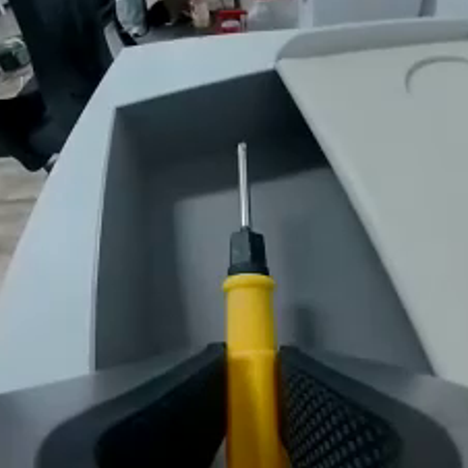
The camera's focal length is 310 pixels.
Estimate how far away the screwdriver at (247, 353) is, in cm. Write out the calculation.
True size: about 1.8 cm
Edge pixels: (226, 354), (278, 353)
Size in pixels = sqrt((278 - 226)^2 + (354 - 353)^2) = 52 px
Distance = focal length * true size / size in pixels = 310 * 1.8 / 52 = 10.7 cm
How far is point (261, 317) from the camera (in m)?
0.110
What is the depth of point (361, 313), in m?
0.141
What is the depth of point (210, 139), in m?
0.203
